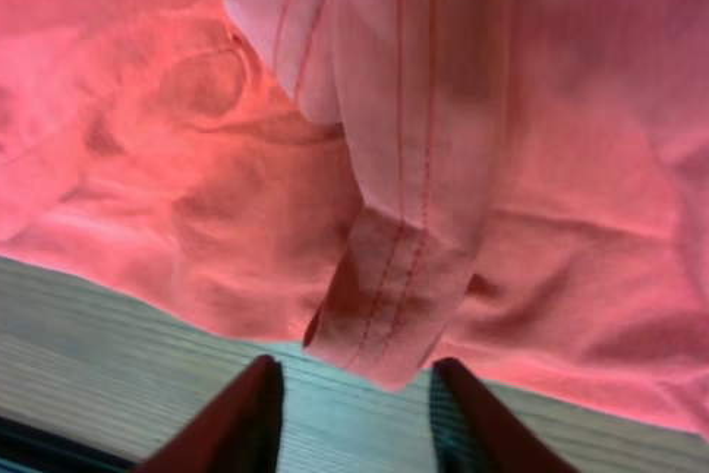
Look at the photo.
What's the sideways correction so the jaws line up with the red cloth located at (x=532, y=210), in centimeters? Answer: Right by 4.7 centimeters.
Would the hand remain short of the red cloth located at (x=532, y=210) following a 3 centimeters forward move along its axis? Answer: Yes.
